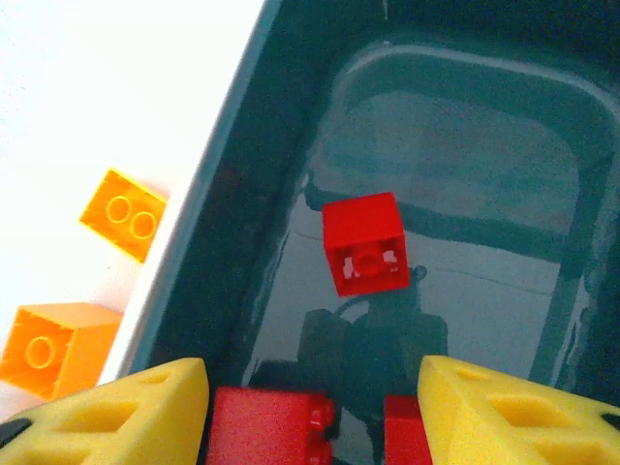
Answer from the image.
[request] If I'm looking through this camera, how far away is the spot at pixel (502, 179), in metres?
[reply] 0.171 m or so.
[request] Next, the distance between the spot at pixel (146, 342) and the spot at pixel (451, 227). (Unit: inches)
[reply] Estimated: 5.2 in.
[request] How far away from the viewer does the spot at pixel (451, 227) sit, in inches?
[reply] Approximately 6.8 in.
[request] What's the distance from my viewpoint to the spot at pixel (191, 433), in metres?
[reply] Its depth is about 0.082 m.
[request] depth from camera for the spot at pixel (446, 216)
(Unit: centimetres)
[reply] I'd say 17.3 cm.
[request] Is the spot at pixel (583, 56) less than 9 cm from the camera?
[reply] No
